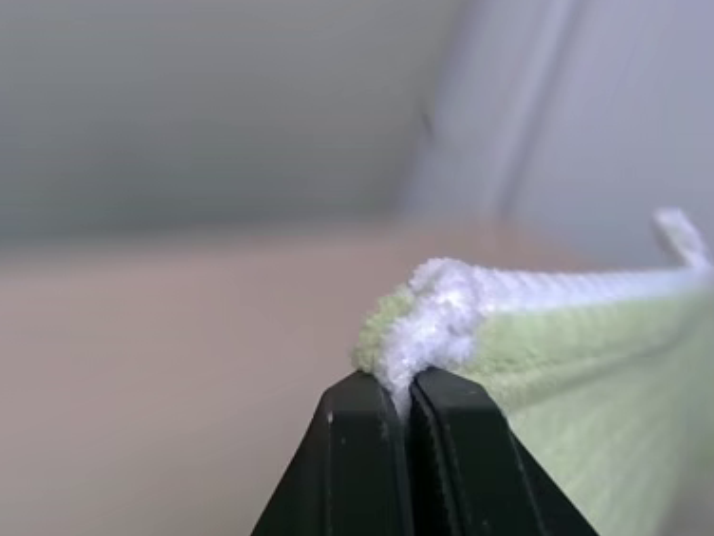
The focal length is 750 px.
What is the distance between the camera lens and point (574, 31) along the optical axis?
0.916 meters

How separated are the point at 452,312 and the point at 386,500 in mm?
40

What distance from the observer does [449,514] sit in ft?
0.213

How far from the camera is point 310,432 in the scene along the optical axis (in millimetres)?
76

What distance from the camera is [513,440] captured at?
0.075m

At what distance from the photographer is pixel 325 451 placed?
0.071 m

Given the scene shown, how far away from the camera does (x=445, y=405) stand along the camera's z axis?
0.078 meters

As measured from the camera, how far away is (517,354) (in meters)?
0.118

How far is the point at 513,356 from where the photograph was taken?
4.60 inches

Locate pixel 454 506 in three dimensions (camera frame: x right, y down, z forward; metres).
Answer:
(0.009, 0.021, 0.066)

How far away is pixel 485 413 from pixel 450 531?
0.65 inches

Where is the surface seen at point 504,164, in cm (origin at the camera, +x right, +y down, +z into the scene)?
(19.3, -13.5, 101.7)

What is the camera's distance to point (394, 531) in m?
0.062

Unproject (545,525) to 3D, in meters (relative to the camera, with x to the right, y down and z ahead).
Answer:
(0.017, 0.023, 0.065)
